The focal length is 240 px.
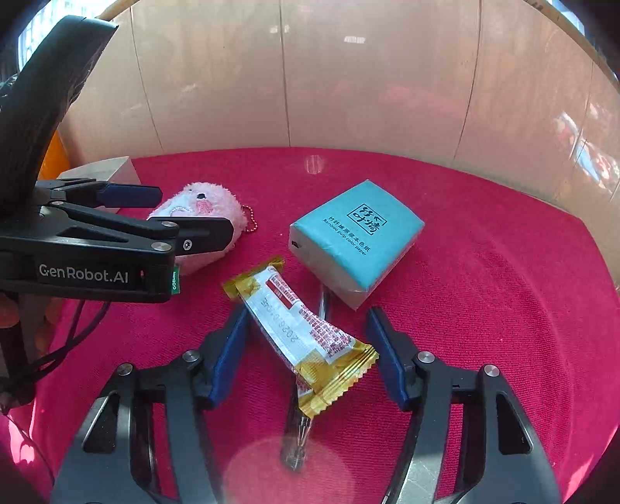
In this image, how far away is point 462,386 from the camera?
6.1 cm

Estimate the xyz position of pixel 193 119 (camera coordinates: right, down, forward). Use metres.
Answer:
(-0.144, -0.169, 0.244)

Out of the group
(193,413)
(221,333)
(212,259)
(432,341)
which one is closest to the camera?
(193,413)

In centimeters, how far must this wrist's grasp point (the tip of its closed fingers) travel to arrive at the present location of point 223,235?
6.8

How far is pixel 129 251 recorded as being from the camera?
63mm

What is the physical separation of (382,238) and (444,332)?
0.212ft

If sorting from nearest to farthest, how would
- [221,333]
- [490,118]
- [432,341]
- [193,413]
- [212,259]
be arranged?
[193,413], [221,333], [432,341], [212,259], [490,118]

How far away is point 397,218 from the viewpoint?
0.130 m

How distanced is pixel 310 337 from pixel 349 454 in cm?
6.3

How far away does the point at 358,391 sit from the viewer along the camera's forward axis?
100mm

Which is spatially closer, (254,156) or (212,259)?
(212,259)

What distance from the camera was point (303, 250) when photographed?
12.2cm

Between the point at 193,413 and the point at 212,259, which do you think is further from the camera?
the point at 212,259

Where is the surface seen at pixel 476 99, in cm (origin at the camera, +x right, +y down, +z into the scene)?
(17.4, -15.9, 16.0)

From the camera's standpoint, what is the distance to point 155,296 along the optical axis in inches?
2.68

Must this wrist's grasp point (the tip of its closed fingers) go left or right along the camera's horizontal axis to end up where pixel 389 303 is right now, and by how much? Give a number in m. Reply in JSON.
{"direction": "right", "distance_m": 0.046}

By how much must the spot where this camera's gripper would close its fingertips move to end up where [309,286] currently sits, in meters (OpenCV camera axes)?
(0.001, -0.017, 0.010)

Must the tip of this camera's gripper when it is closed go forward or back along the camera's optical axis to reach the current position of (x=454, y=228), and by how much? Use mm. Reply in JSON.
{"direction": "forward", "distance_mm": 32}

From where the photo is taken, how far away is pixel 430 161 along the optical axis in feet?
0.765

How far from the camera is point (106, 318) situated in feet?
0.416

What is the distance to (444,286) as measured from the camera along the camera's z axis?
0.430 ft

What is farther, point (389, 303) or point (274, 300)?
point (389, 303)

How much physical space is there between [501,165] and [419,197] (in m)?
0.151

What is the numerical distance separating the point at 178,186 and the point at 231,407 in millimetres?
219

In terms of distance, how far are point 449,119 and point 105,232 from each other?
0.287 m

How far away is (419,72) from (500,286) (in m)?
0.203

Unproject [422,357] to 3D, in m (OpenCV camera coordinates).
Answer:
(0.042, 0.038, 0.074)
